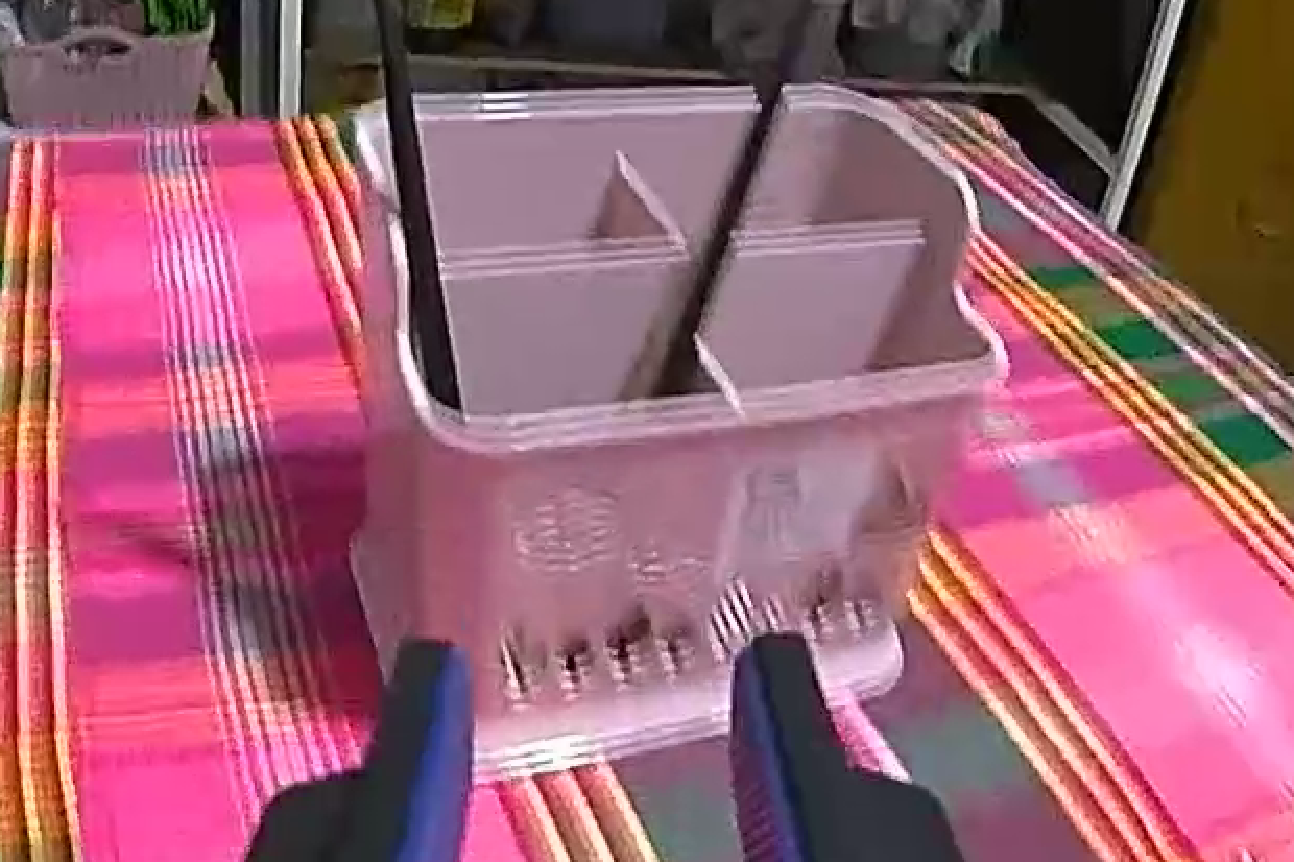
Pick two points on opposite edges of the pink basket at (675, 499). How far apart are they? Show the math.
Physical size ≈ 17.2 cm
Opposite edges: (667, 92), (691, 737)
Size in pixels = √((691 - 667)² + (737 - 92)²) = 645 px
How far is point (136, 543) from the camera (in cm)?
36.4
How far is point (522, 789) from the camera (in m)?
0.310
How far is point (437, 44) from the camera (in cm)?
154.8
